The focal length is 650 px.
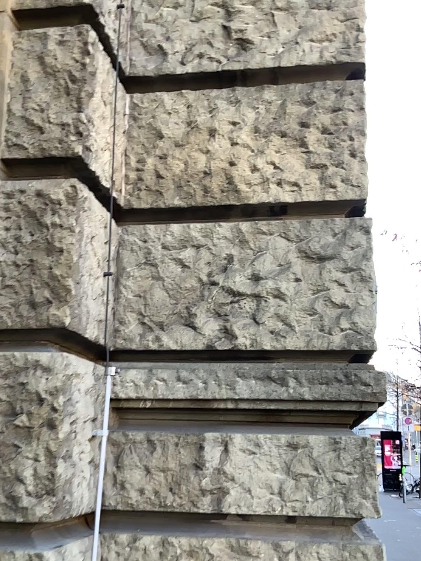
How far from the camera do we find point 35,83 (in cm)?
201

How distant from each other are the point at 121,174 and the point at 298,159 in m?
0.62

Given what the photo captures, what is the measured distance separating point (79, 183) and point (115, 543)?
110 cm

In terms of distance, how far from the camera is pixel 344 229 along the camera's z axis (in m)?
2.16

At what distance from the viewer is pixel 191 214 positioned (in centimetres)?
229

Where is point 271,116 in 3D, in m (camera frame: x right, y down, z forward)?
(0.21, -0.57, 2.28)

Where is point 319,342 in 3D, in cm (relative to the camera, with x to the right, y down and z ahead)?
(35, 20, 206)

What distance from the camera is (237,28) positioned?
2408 millimetres

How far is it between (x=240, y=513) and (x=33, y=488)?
2.15 ft

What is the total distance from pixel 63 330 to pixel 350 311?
0.89m

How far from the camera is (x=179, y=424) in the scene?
207cm

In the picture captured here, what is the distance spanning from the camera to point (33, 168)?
76.8 inches

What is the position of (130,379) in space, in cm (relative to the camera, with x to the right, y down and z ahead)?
(-26, 32, 209)

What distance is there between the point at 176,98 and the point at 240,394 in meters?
1.10

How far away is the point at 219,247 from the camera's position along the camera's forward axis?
2.20 metres

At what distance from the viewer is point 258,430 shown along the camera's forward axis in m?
2.01

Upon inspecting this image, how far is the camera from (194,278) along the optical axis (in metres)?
2.19

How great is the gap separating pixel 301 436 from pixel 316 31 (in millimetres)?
1425
